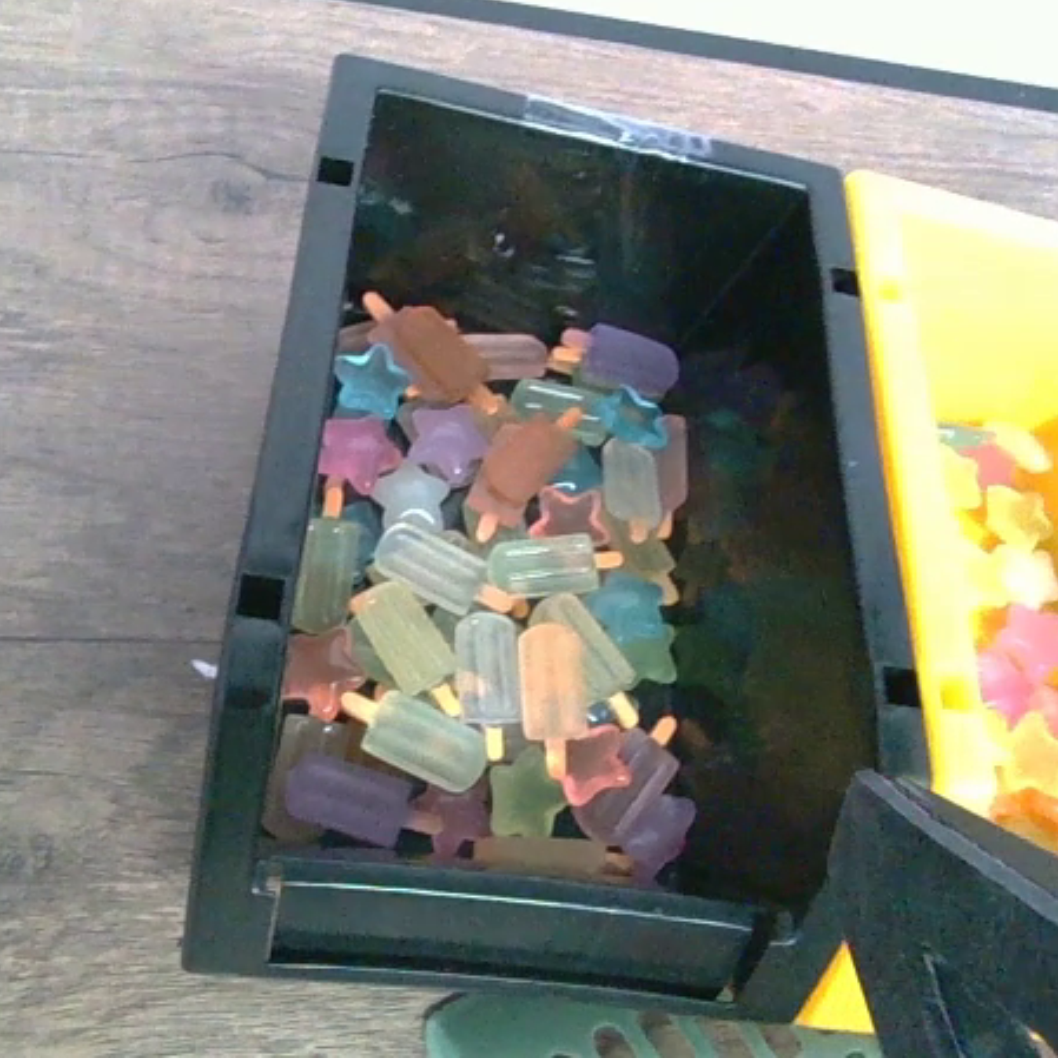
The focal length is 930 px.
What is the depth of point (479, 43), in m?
0.322
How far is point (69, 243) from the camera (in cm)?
25.6
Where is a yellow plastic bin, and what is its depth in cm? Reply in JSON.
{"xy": [1002, 314], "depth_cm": 23.4}
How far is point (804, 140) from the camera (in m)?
0.335
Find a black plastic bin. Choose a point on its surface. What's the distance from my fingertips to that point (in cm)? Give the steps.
Where the fingertips would meet: at (408, 836), depth ≈ 9.5 cm
Black plastic bin: at (564, 215), depth ≈ 22.1 cm
Forward = object depth − fingertip depth = 22.1 − 9.5 = 12.6 cm
Right of the fingertips ≈ 3.8 cm
Down from the fingertips ≈ -10.3 cm
Total distance = √(forward² + right² + down²) = √(12.6² + 3.8² + (-10.3)²) = 16.7 cm
